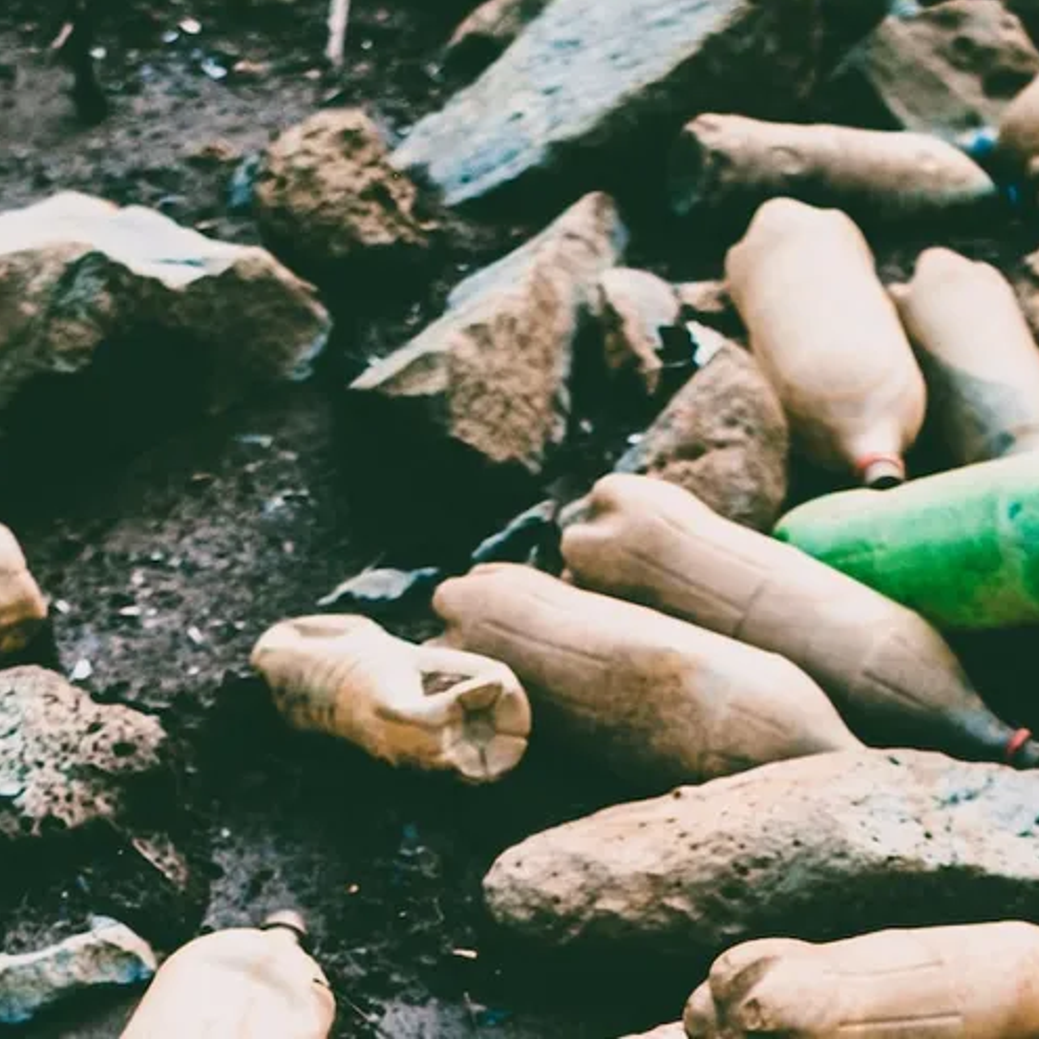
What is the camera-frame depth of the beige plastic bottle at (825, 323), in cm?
332.4
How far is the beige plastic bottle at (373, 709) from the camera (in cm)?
288.3
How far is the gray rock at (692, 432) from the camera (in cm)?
317.6
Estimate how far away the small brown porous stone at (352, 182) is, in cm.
363.3
